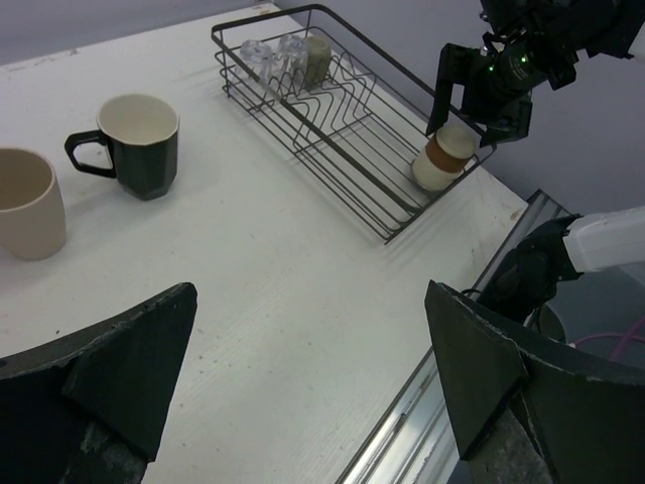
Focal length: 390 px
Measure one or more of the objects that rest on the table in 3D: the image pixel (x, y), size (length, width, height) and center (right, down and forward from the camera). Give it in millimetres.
1. dark green mug: [139, 132], [112, 79, 113], [-231, -103, 467] mm

